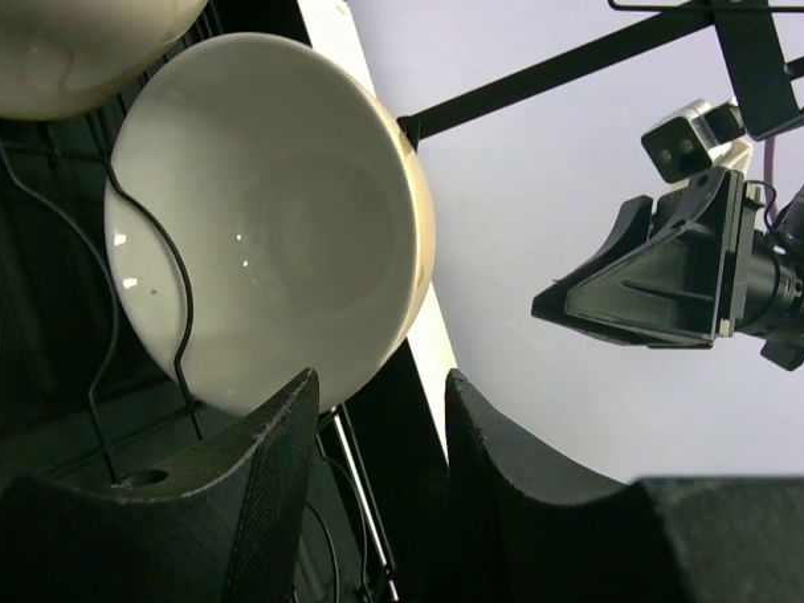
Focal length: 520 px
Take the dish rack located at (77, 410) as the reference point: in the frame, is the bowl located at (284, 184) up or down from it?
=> up
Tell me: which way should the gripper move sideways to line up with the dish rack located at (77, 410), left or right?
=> left
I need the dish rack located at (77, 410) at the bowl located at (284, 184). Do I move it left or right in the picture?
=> right
